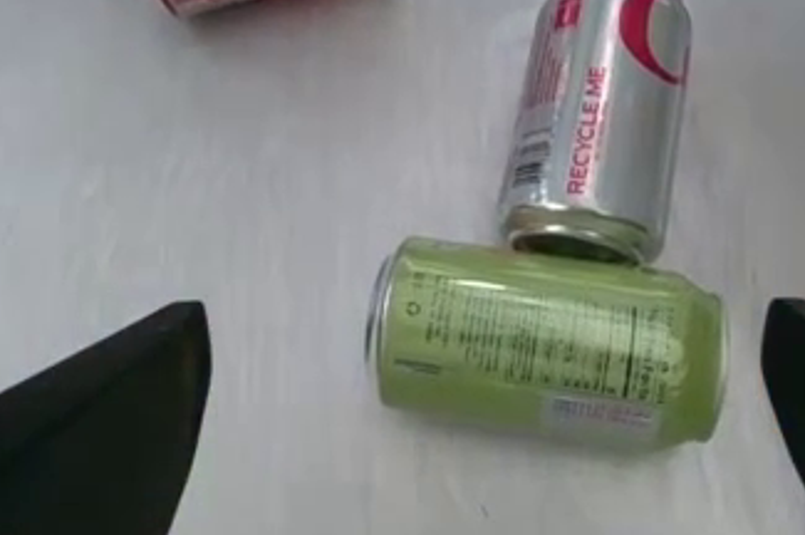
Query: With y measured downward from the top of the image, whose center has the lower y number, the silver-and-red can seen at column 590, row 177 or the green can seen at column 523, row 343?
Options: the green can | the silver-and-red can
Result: the silver-and-red can
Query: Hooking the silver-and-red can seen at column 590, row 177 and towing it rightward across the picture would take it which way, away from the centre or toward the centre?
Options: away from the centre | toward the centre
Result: away from the centre
